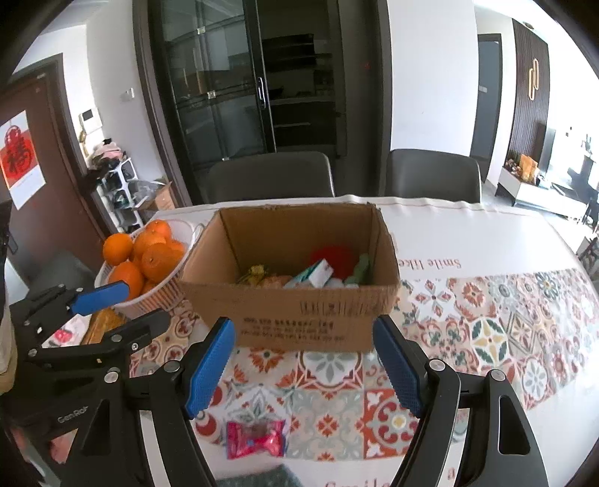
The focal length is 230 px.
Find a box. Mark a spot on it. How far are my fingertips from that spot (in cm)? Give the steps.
Where the fingertips would meet: at (304, 321), depth ≈ 12.9 cm
Box: at (279, 237), depth ≈ 34.6 cm
Forward = object depth - fingertip depth = 34.6 - 12.9 = 21.7 cm
Right of the fingertips ≈ -3.6 cm
Down from the fingertips ≈ -6.7 cm
Total distance = √(forward² + right² + down²) = √(21.7² + (-3.6)² + (-6.7)²) = 23.0 cm
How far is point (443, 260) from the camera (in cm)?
40.9
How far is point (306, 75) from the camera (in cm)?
130.0
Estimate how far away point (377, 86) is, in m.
1.040
